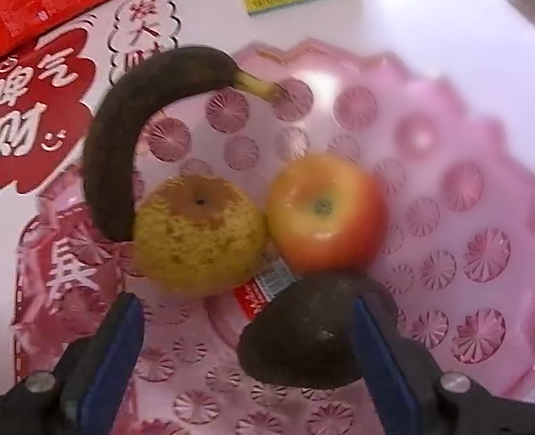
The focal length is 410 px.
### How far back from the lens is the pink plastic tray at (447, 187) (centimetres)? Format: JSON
{"value_cm": 22.0}

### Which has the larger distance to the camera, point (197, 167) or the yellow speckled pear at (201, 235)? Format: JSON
{"value": "point (197, 167)"}

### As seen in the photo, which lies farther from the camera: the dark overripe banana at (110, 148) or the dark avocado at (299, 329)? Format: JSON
{"value": "dark overripe banana"}

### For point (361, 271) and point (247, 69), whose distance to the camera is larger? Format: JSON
{"value": "point (247, 69)"}

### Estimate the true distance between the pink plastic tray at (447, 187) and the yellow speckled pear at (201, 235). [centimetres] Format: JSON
{"value_cm": 13.9}

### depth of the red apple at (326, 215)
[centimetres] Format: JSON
{"value_cm": 20.4}

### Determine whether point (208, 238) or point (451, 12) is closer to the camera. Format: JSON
{"value": "point (208, 238)"}

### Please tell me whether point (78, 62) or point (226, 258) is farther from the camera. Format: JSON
{"value": "point (78, 62)"}

